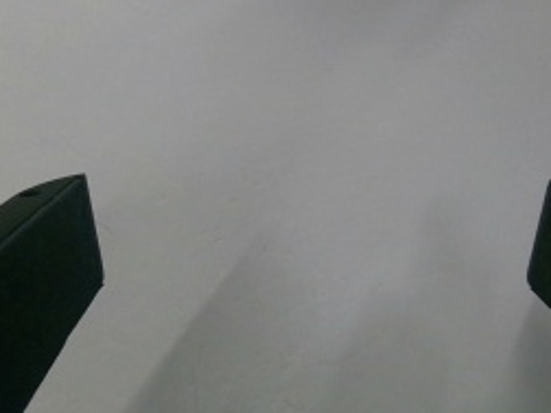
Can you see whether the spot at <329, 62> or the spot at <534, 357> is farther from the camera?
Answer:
The spot at <329, 62>.
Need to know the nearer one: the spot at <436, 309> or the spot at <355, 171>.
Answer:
The spot at <436, 309>.
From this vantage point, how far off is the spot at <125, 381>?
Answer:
Roughly 122 mm.
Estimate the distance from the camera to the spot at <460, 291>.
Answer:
Roughly 124 mm.
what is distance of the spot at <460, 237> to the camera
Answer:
Roughly 132 mm.
